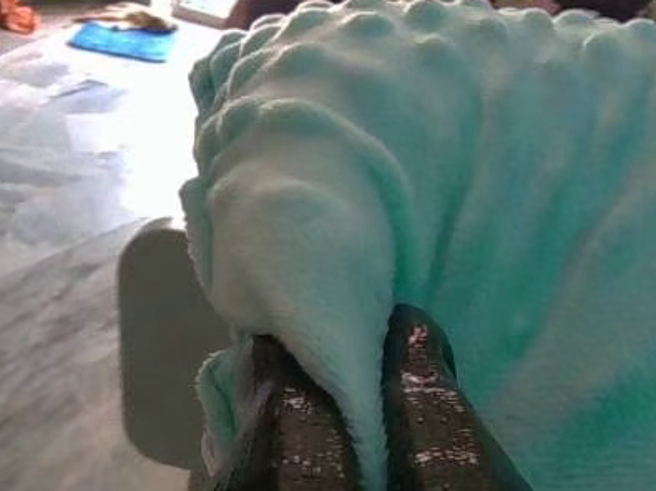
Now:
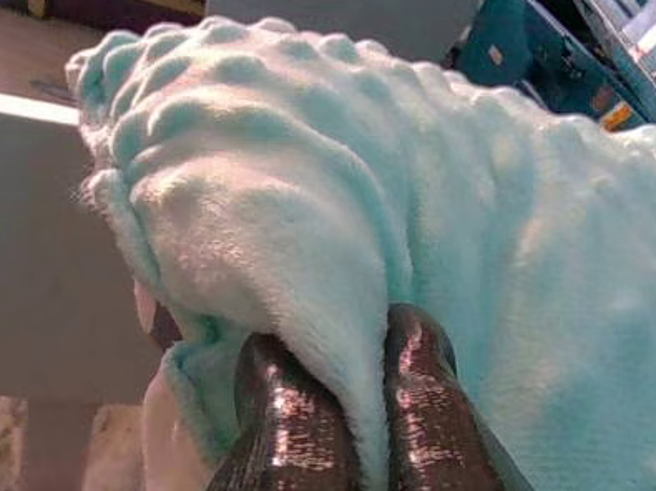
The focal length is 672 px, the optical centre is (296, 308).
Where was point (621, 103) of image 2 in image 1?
out of view
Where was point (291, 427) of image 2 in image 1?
on the gripper
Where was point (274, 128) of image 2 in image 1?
moved
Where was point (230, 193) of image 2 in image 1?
moved
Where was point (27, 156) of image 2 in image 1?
hidden
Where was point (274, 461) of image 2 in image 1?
on the gripper
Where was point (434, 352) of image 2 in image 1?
on the gripper
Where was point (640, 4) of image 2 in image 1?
out of view
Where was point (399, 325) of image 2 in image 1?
on the gripper
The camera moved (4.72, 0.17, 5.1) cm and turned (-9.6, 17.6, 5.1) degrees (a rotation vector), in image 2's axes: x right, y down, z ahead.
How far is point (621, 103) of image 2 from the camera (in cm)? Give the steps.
In image 1: out of view, so can't triangulate
Depth by eye: about 78.5 cm
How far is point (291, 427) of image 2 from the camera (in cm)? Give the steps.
In image 1: it moves with the camera, so can't triangulate
Depth by eye: about 6.7 cm
